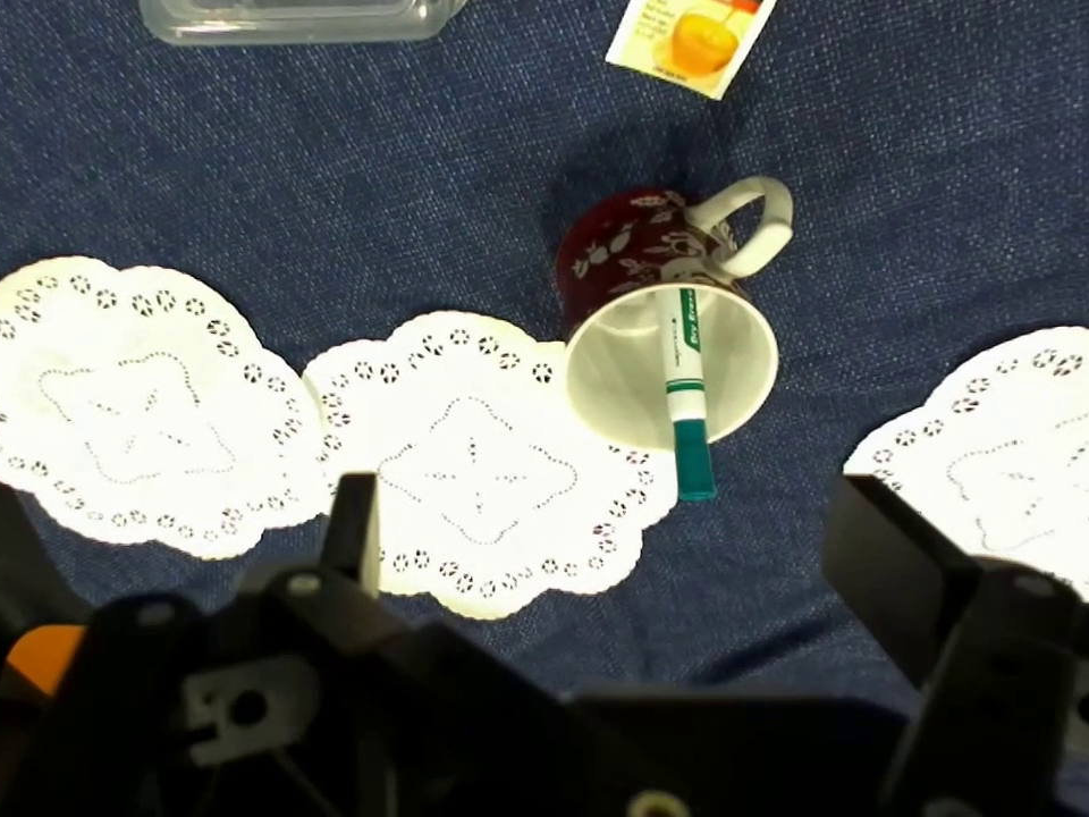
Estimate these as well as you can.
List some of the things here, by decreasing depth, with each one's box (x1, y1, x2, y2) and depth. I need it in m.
- white paper doily: [303, 312, 677, 618]; 0.536 m
- green marker: [653, 287, 717, 502]; 0.384 m
- dark red mug: [556, 177, 793, 450]; 0.366 m

